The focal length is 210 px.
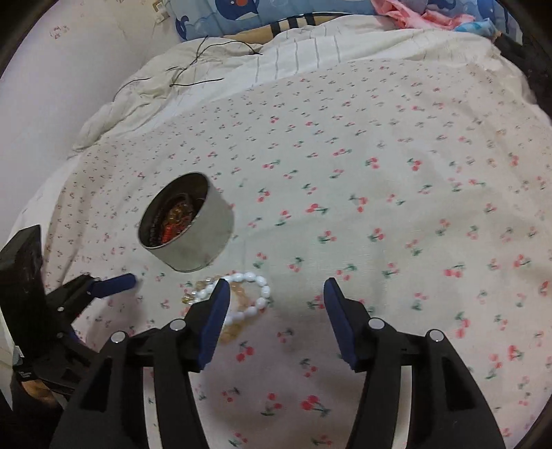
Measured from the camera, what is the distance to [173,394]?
43 mm

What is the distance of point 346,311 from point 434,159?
0.575 ft

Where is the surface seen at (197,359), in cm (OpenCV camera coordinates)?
(-2.9, 4.6, 6.4)

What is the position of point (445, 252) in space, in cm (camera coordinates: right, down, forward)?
(12.5, 1.5, 12.1)

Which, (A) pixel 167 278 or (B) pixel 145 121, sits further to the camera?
(B) pixel 145 121

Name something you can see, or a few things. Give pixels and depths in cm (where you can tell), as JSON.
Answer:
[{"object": "white bracelet", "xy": [255, 293]}, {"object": "wall", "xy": [51, 86]}, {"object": "tin", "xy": [188, 227], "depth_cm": 16.7}]

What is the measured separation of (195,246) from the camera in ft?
0.59

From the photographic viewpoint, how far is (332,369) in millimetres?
114

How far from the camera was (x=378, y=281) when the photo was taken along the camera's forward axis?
0.442 feet

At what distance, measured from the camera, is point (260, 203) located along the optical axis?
0.20 m

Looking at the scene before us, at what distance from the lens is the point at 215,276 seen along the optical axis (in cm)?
18.3

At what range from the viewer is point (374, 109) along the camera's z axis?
0.22 meters

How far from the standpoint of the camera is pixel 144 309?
0.19m

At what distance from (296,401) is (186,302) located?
0.13 m

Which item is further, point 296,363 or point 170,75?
point 170,75

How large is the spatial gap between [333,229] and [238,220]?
0.09 m

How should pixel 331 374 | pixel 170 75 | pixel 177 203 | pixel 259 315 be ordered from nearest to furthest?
pixel 331 374 → pixel 259 315 → pixel 177 203 → pixel 170 75

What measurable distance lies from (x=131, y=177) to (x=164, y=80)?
21.24 inches
